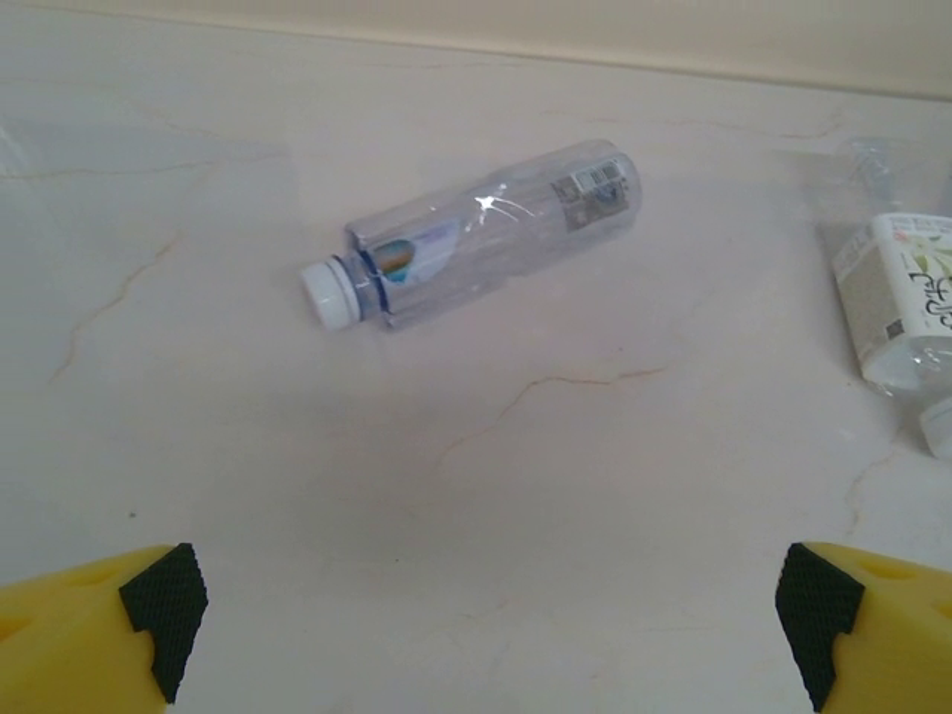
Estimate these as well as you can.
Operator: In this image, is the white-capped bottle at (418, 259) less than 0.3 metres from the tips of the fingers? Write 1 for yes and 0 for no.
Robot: 1
